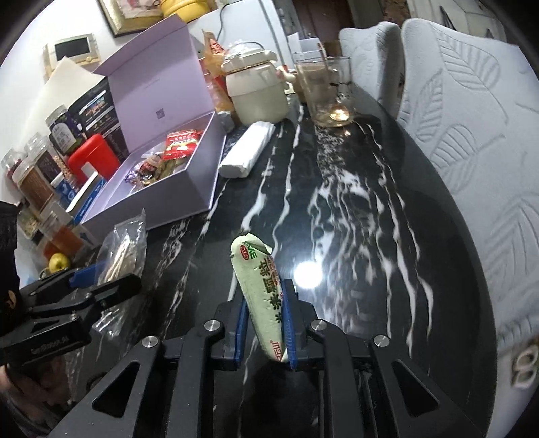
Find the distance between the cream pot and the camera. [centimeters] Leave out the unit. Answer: 28.2
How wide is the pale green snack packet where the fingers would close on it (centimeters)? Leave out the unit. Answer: 1.8
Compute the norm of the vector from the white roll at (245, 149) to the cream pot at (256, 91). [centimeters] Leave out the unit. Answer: 11.8
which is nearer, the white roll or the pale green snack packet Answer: pale green snack packet
